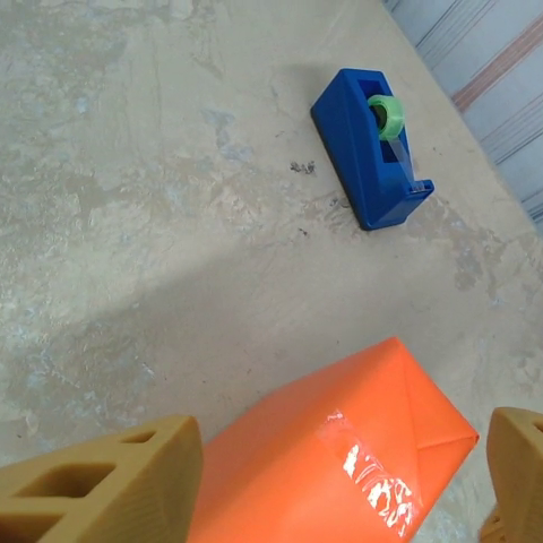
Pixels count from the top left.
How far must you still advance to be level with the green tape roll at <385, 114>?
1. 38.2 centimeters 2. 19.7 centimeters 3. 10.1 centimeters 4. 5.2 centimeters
1. 38.2 centimeters
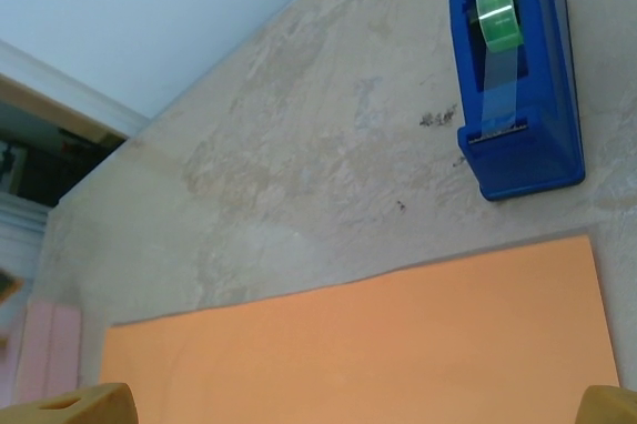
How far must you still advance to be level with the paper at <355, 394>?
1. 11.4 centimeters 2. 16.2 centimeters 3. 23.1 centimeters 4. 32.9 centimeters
2. 16.2 centimeters
